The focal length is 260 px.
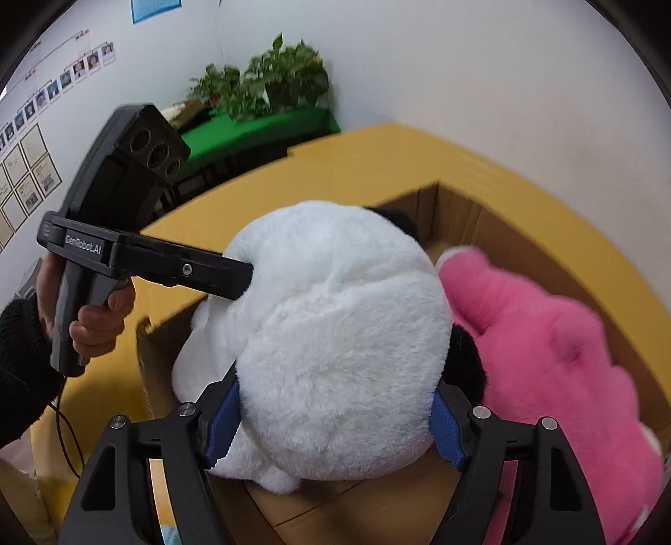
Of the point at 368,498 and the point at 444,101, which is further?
the point at 444,101

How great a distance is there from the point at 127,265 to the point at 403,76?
791 mm

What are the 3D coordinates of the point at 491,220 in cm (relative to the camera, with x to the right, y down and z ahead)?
(15.6, -6.7, 21.1)

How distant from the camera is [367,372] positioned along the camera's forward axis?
0.088m

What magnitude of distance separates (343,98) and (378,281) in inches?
38.08

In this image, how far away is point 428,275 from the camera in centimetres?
9.9

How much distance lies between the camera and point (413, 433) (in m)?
0.088

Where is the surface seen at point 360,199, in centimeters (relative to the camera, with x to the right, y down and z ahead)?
(4.4, -13.5, 37.6)

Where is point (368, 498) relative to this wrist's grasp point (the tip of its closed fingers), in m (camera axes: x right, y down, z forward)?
(0.025, 0.115, 0.008)

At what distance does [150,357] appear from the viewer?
6.16 inches

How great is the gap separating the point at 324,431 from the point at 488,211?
9.30 inches

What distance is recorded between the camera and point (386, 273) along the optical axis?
0.090 meters

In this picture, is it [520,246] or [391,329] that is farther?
[520,246]

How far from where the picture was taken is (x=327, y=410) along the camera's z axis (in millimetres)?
87

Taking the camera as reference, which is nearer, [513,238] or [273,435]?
[273,435]

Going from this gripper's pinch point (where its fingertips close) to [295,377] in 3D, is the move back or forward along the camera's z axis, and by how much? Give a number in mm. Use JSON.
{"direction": "back", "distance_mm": 40}

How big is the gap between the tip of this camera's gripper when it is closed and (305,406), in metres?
0.044

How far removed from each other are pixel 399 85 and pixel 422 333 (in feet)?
2.569

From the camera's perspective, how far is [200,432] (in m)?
0.064

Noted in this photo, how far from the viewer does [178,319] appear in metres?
0.171

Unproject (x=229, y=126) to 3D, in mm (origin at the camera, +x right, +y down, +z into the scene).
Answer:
(-431, -677, 858)

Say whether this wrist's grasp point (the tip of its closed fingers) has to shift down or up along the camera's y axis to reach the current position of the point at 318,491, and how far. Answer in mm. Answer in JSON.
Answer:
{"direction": "down", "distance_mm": 112}

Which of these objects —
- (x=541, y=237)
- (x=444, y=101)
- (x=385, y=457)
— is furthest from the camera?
(x=444, y=101)

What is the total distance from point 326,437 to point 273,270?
2.68 inches

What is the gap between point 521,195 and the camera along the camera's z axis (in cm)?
39.1

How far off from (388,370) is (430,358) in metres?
0.017

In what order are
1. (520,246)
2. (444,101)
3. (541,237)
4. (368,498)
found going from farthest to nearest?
(444,101)
(541,237)
(520,246)
(368,498)
